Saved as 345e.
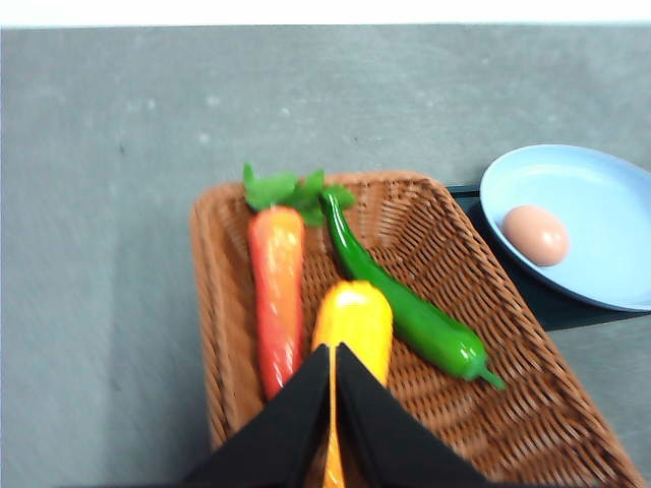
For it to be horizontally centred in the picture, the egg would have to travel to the left.
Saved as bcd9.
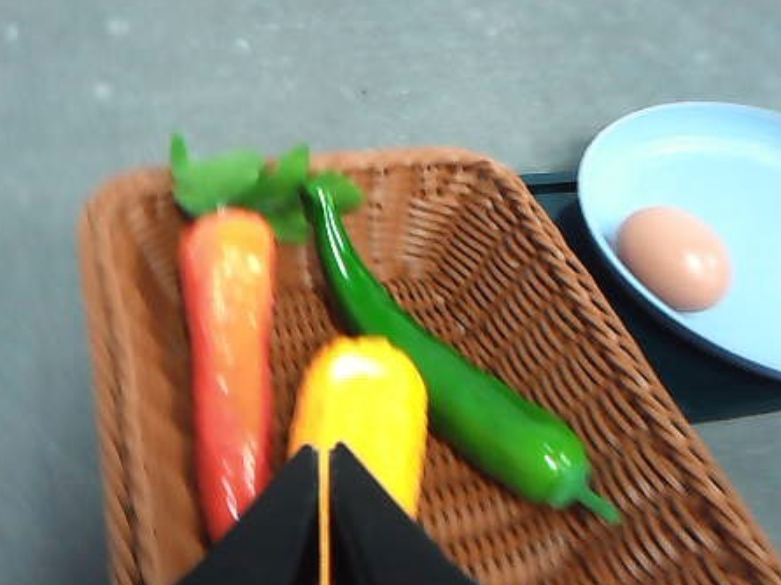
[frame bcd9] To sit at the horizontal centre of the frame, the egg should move left.
